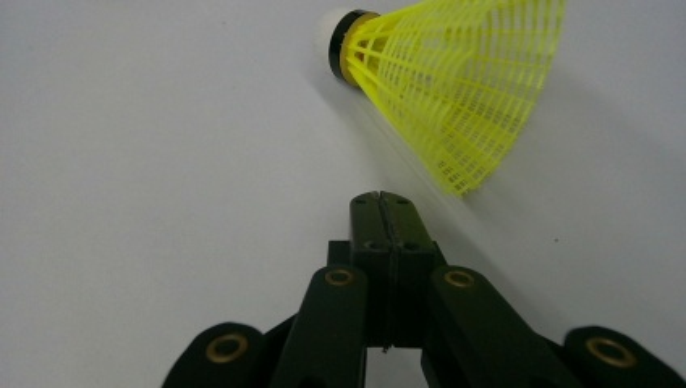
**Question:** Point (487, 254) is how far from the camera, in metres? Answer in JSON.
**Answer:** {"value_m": 0.114}

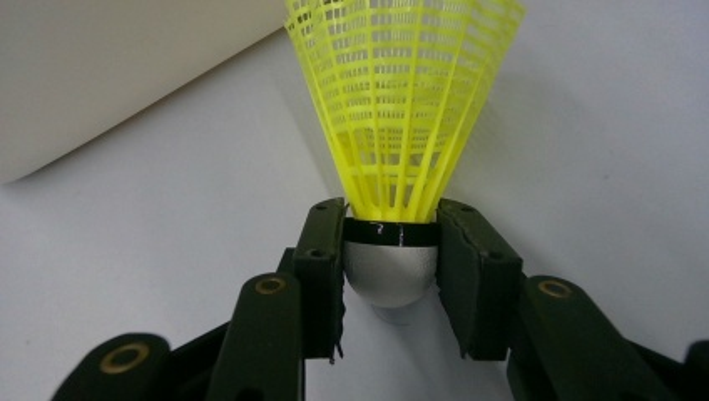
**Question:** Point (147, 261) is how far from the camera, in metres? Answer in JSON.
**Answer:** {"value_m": 0.138}

